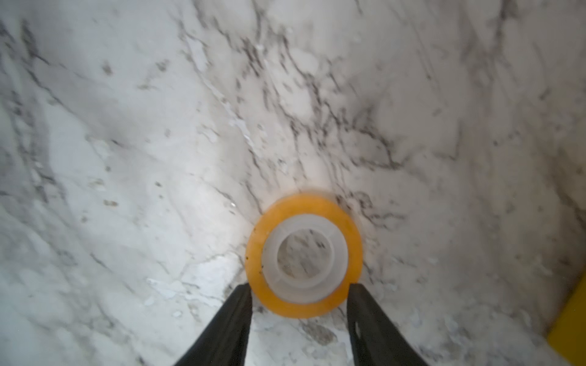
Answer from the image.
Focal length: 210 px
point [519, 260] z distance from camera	105 mm.
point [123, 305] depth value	101 mm.
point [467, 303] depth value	108 mm.
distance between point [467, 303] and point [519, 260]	34 mm.
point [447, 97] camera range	93 mm.
